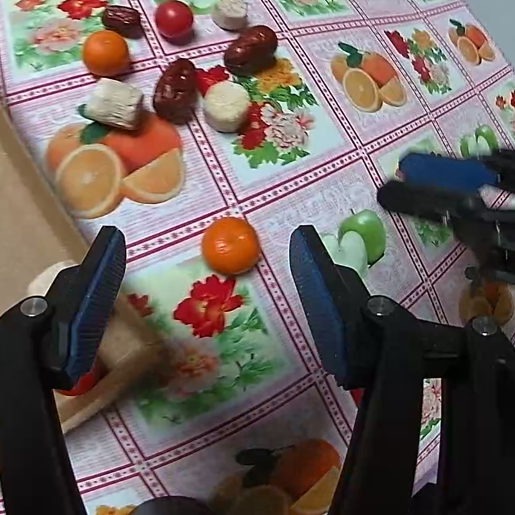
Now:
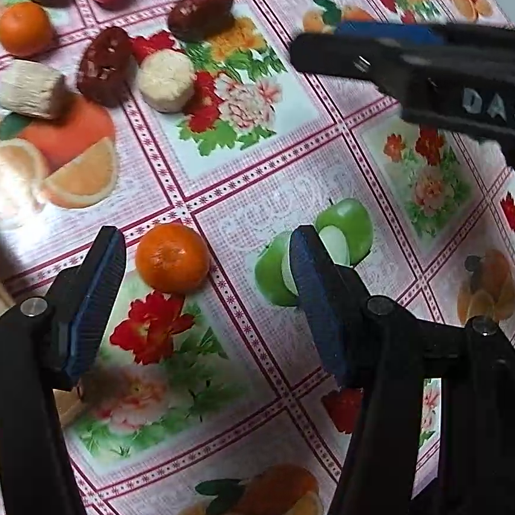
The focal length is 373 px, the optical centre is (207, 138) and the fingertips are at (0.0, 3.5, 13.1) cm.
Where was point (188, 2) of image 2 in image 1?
[242, 43]
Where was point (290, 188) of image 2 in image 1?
[320, 198]
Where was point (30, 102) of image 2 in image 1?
[116, 113]
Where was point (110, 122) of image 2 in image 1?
[178, 137]
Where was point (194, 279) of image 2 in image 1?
[245, 266]
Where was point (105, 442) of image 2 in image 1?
[160, 409]
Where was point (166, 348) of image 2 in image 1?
[219, 324]
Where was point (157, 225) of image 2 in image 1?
[217, 220]
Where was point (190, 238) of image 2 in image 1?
[243, 232]
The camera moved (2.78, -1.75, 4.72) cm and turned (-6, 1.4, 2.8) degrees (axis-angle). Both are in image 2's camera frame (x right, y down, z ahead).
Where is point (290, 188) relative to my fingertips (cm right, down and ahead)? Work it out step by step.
In image 1: (320, 198)
Lens distortion: small
Without the rotation = (320, 198) rotated by (6, -1.4, -2.8) degrees = (311, 153)
Parallax in y = 153 - 188 = -35 px
Pixels from centre = 153 - 138 = 15 px
Depth = (focal length · move down - pixels from centre · move ahead) / parallax = (373 · (-1.75) - 15 · 4.72) / (-35) = (-652.75 - 70.8) / (-35) = -723.55 / (-35) = 20.7 cm
Right of the camera = (x - centre x) · depth / focal length = (290 - 207) · 20.7 / 373 = 4.6 cm
Down from the camera = (y - centre y) · depth / focal length = (188 - 138) · 20.7 / 373 = 2.8 cm
From the fingertips = (right, down, depth) - fingertips = (4.6, 2.8, 20.7) - (0.0, 3.5, 13.1) = (4.6, -0.7, 7.6) cm
Is that point where the fingertips would close? no
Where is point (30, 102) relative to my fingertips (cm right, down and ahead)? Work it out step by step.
In image 1: (116, 113)
Lens distortion: too large to triangulate
Depth by eye ≈ 17.4 cm
Right of the camera ≈ -9.0 cm
Down from the camera ≈ -1.8 cm
From the fingertips = (right, down, depth) - fingertips = (-9.0, -1.8, 17.4) - (0.0, 3.5, 13.1) = (-9.0, -5.3, 4.3) cm
Is that point where the fingertips would close? no
